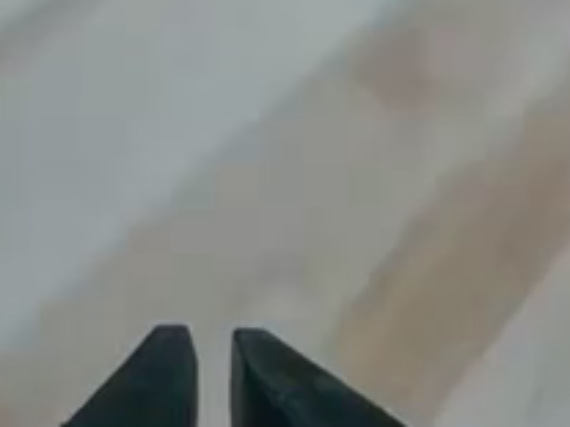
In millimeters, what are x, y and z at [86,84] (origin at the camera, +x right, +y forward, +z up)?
(-39, 171, 25)

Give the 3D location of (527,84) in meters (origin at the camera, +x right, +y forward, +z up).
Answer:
(0.059, 0.237, 0.033)

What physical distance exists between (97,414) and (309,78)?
134 millimetres

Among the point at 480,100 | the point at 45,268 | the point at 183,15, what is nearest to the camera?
the point at 45,268

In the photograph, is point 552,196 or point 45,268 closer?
point 45,268

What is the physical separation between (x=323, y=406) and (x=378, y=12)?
147 millimetres

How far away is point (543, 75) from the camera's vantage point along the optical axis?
0.788ft

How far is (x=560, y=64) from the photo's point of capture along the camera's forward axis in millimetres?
244

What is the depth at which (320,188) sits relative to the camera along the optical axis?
0.198 m

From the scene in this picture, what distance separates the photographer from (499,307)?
220 mm

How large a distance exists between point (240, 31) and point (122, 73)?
3.0 centimetres

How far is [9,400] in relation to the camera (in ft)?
0.506

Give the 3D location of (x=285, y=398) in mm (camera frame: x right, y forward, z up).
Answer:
(0, 84, -17)

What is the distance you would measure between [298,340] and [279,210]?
27 millimetres

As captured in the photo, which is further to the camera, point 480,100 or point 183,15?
point 480,100

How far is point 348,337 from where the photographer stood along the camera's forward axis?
0.196m

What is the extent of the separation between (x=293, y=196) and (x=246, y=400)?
10.4 centimetres

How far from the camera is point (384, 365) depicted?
0.200 meters

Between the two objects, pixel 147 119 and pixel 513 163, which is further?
pixel 513 163

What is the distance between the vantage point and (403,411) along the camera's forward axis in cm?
20.1

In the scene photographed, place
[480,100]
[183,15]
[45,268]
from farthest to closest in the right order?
[480,100]
[183,15]
[45,268]

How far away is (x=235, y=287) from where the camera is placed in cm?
18.3

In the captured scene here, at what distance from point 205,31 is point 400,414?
0.093 m
